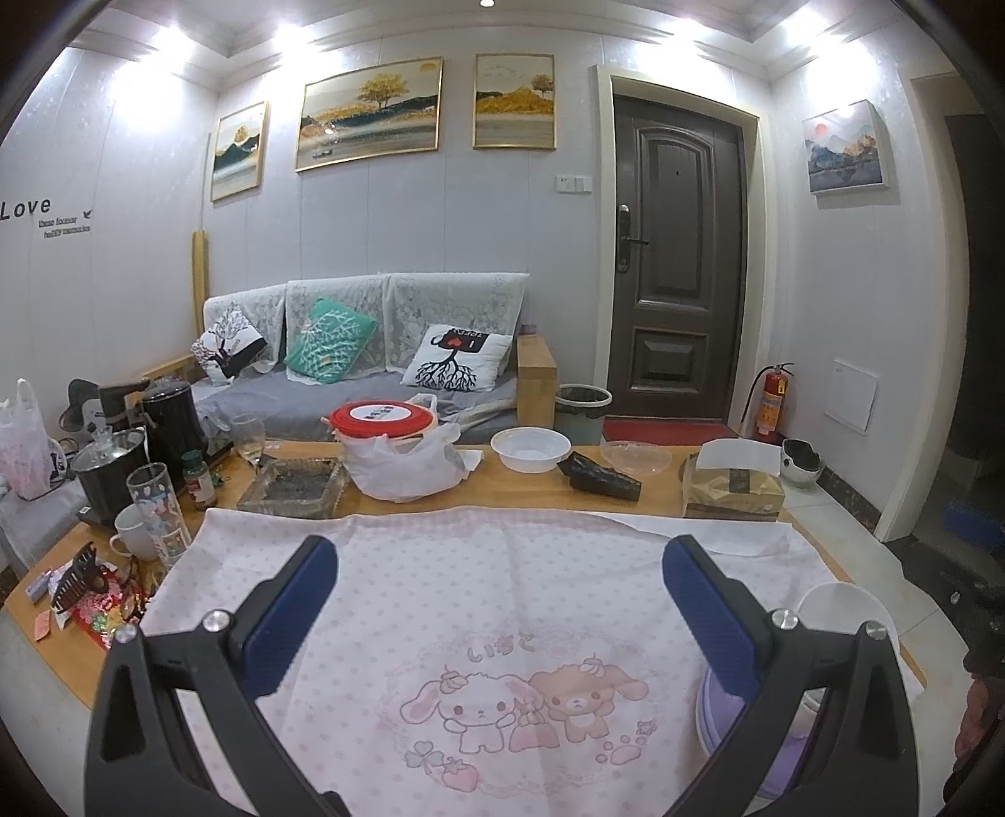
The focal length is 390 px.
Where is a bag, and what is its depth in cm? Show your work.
Pixel: (399, 472)
Endpoints: (402, 442), (410, 500)
Span in the image = √((410 - 402)² + (500 - 442)²) = 59 px
True span ≈ 8.4 cm
Depth = focal length · true span / span in the image = 390 · 8.4 / 59 = 55.5 cm
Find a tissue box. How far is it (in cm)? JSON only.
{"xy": [741, 494], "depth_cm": 47.6}
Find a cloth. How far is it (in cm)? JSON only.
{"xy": [462, 653], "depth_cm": 31.9}
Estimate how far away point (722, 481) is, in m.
0.497
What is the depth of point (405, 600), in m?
0.381
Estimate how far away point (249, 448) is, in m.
0.537
